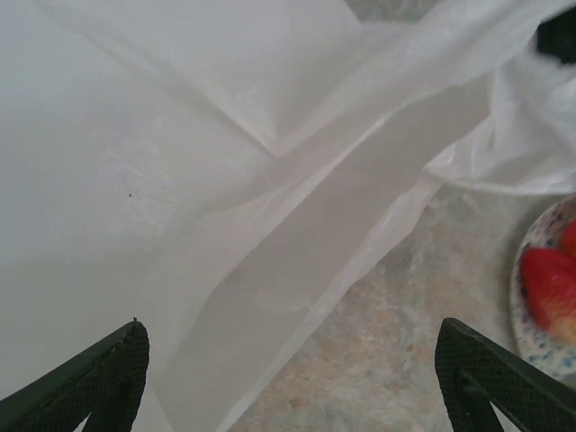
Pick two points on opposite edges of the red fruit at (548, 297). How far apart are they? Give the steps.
Physical size ≈ 6.2 cm
Edges: (548, 248), (548, 331)
Apparent size = 331 − 248 = 83 px
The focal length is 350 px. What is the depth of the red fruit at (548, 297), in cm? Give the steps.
Depth = focal length × physical size ÷ apparent size = 350 × 6.2 ÷ 83 = 26.1 cm
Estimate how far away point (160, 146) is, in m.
0.325
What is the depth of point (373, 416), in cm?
24.0
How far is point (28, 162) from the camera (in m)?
0.298
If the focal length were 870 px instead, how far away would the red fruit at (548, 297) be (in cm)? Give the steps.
Depth = focal length × physical size ÷ apparent size = 870 × 6.2 ÷ 83 = 65.0 cm
